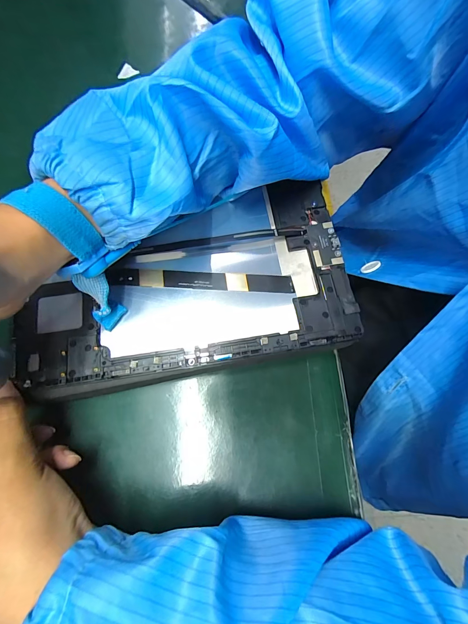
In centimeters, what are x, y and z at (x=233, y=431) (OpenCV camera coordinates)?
(0.0, 8.5, 21.2)

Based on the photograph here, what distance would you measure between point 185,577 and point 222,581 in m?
0.016

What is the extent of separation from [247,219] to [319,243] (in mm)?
60

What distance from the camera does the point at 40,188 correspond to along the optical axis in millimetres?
146

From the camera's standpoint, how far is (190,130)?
18.1 cm

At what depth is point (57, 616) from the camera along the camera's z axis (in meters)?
0.119

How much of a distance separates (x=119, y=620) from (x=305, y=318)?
0.178 metres

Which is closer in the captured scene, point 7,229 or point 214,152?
point 7,229

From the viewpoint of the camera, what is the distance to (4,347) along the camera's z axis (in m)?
0.197

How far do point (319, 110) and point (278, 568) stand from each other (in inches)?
11.06

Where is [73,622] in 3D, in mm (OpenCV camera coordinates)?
(-63, 121, 116)

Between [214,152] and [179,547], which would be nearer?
[179,547]

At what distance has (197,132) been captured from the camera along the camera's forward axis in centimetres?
18.4

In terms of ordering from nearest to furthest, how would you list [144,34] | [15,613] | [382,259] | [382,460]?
[15,613] < [382,259] < [382,460] < [144,34]

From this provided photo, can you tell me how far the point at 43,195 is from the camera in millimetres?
146

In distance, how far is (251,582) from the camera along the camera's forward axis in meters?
0.139

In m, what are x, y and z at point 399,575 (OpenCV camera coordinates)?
(0.092, 0.147, 0.166)

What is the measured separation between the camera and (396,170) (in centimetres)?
28.5

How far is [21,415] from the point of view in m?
0.171

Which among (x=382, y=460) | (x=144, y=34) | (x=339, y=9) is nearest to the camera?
(x=339, y=9)

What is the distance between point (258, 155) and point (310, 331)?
0.386 feet

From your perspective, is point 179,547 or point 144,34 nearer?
point 179,547

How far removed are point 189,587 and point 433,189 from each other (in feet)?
0.909
